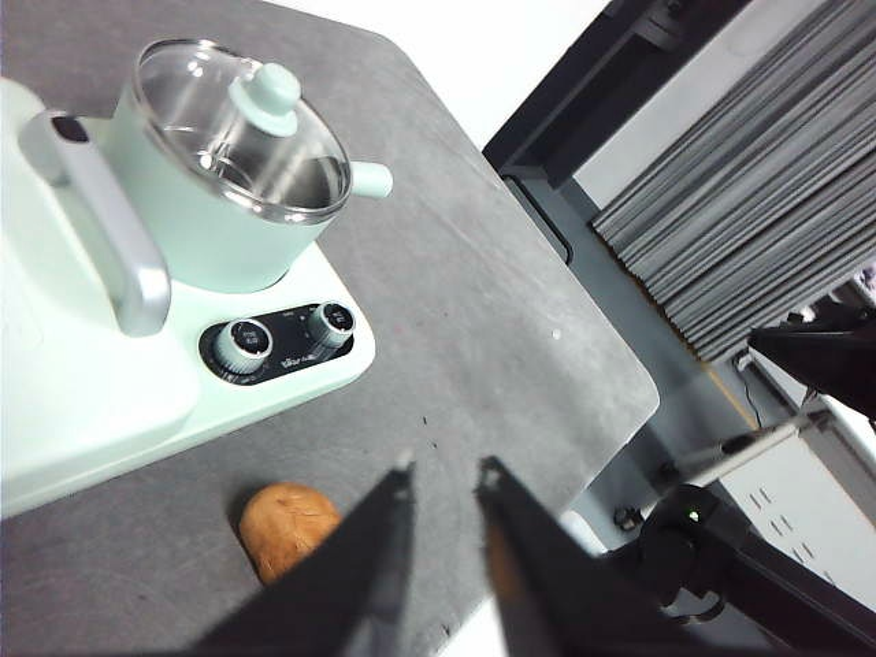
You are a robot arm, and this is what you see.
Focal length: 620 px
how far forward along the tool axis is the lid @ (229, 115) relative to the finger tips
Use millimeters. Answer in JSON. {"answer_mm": 326}
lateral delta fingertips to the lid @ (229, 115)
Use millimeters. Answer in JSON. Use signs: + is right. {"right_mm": -144}
